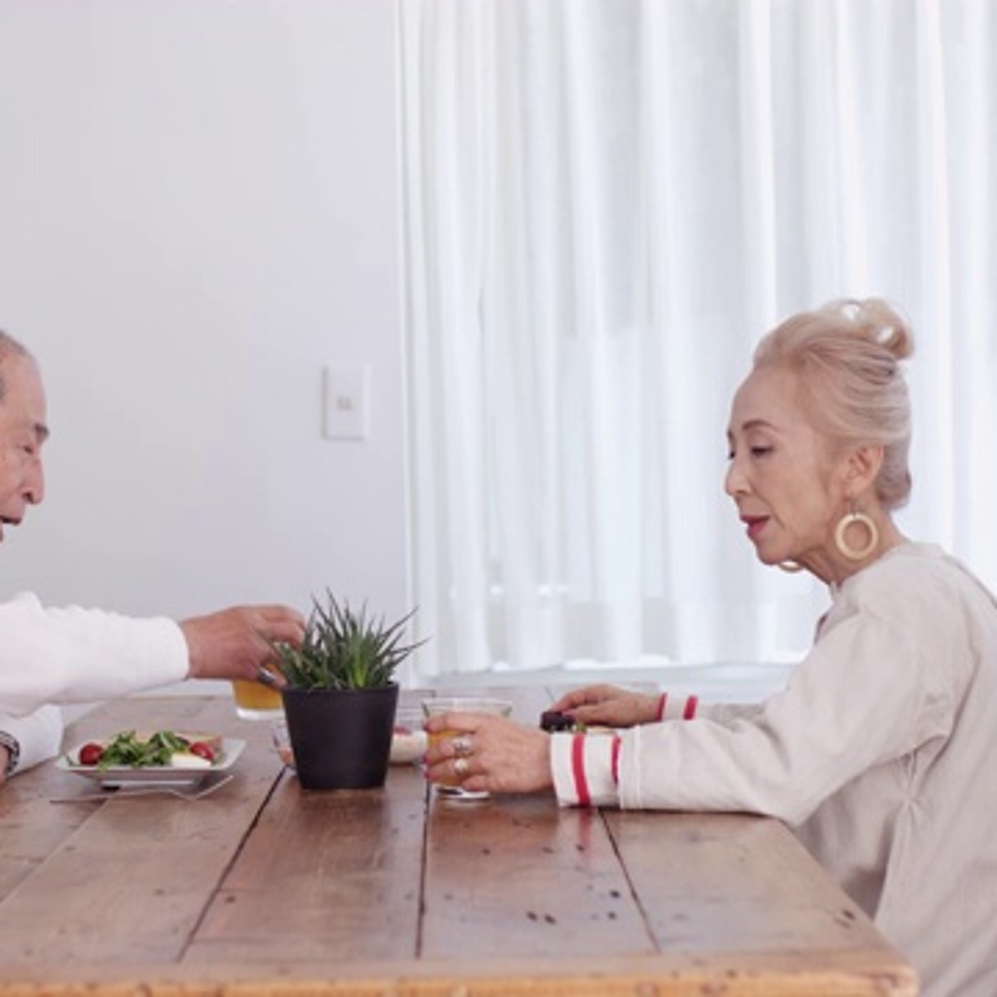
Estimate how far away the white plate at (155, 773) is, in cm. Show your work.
Endpoints: (56, 766), (241, 755)
Physical size ~ 18.1 cm
Size in the image = sqrt((241 - 56)**2 + (766 - 755)**2) = 185 px
Focal length ~ 1990 px
Depth = focal length * physical size / size in the image = 1990 * 18.1 / 185 = 194.7 cm
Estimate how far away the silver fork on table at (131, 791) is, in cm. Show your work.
Endpoints: (50, 802), (225, 785)
Physical size ~ 17.3 cm
Size in the image = sqrt((225 - 50)**2 + (802 - 785)**2) = 176 px
Depth = focal length * physical size / size in the image = 1990 * 17.3 / 176 = 195.6 cm
